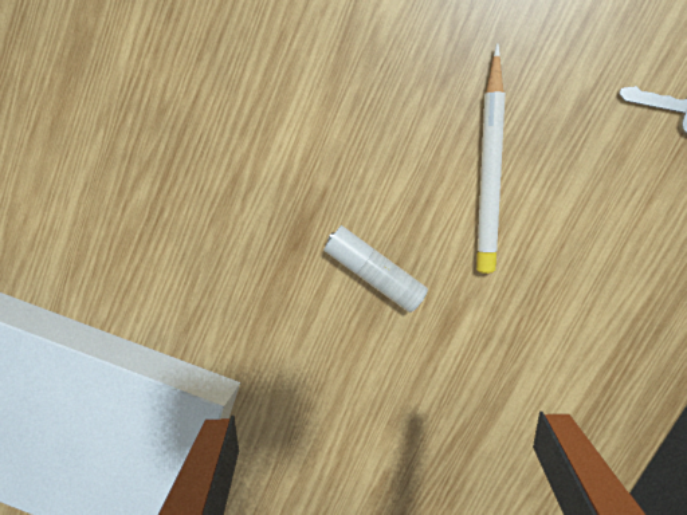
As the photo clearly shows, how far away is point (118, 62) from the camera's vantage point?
233mm

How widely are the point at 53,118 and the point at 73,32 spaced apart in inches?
1.62

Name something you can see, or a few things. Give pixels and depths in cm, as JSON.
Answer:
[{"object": "pen", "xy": [491, 169], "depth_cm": 21.8}, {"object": "box", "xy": [94, 416], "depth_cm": 23.7}, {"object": "battery", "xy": [376, 268], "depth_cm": 22.5}]

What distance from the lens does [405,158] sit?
228mm

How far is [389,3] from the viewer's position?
0.217 metres

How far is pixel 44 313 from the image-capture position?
0.255 meters

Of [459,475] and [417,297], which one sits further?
[459,475]

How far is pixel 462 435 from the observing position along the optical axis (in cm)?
25.0

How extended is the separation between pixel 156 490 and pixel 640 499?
2.434 ft

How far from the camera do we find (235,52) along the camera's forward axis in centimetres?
22.7

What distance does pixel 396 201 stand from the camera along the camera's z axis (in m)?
0.232

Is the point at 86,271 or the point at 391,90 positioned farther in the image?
the point at 86,271

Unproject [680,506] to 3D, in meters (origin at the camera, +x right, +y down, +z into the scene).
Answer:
(0.437, 0.322, 0.648)

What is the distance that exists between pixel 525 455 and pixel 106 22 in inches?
11.33

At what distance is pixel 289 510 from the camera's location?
0.267m

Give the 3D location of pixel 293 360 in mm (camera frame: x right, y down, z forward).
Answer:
(-25, 52, 252)

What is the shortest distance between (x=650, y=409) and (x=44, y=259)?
307 millimetres
